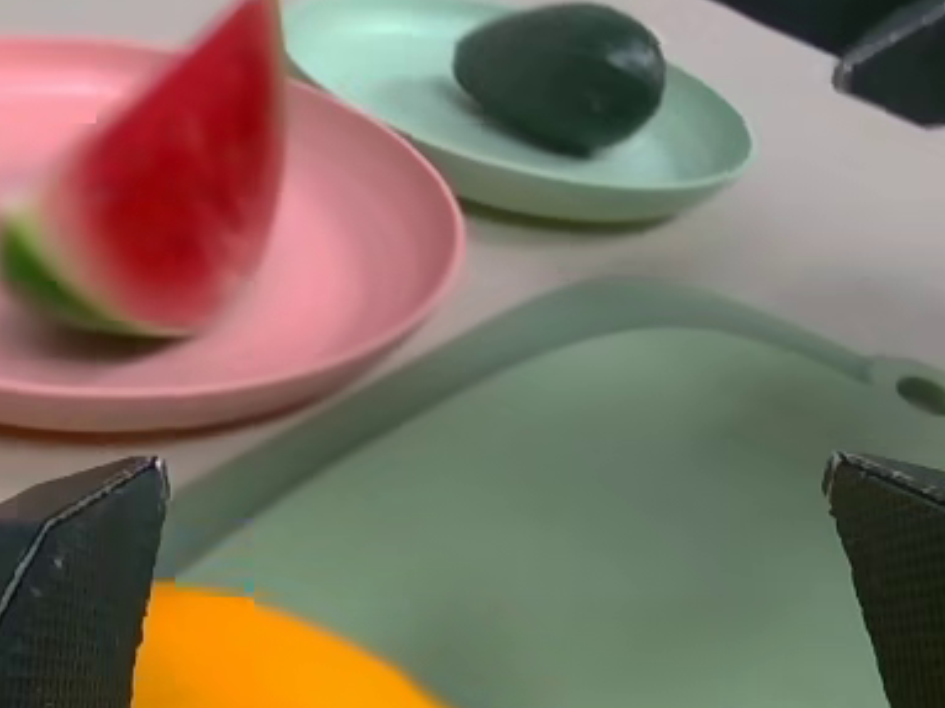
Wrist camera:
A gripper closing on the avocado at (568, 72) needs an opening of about 2 inches.
